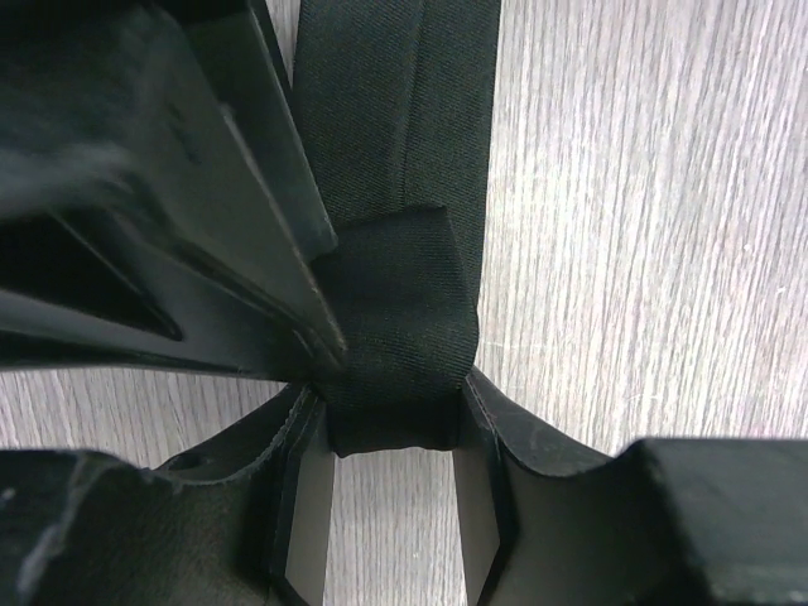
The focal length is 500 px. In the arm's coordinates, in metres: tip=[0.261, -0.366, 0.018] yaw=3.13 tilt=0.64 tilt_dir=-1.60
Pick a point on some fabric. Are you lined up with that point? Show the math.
Fabric: pixel (394, 87)
Spot straight below the gripper: (394, 366)
Gap right in the image ≈ 0.000 m
Gap up in the image ≈ 0.078 m
Image right, in the arm's axes = (cos(yaw), sin(yaw)) = (cos(3.13), sin(3.13)) = (-1.000, 0.012)
Image up, in the arm's axes = (-sin(yaw), cos(yaw)) = (-0.012, -1.000)
Move = gap right × image right + gap up × image up = 0.000 × (-1.000, 0.012) + 0.078 × (-0.012, -1.000) = (-0.001, -0.078) m
Goal = tip + move = (0.261, -0.366) + (-0.001, -0.078) = (0.260, -0.444) m
Distance to move = √((-0.001)² + (-0.078)²) = 0.078 m
Lined up (within 0.02 m)? 0.078 ≥ 0.02, so no
